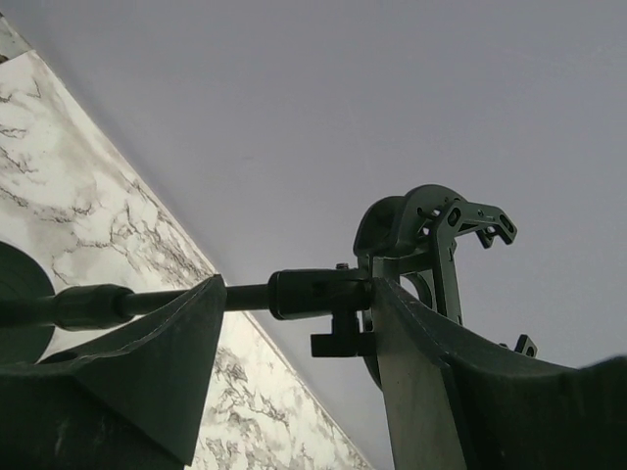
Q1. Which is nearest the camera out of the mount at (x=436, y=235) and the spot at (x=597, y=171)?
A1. The mount at (x=436, y=235)

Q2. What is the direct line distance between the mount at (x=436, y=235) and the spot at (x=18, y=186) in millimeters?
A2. About 318 millimetres

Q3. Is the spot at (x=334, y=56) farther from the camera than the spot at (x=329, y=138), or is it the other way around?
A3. The spot at (x=329, y=138)

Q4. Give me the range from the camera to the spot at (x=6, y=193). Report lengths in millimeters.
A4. About 290 millimetres

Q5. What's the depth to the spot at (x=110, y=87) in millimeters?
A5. About 351 millimetres

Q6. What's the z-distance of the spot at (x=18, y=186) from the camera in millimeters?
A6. About 297 millimetres

